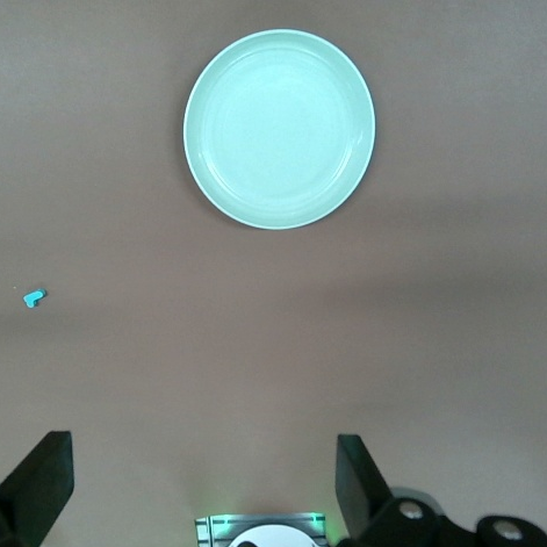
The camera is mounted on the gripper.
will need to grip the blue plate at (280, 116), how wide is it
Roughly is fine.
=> Approximately 0.20 metres
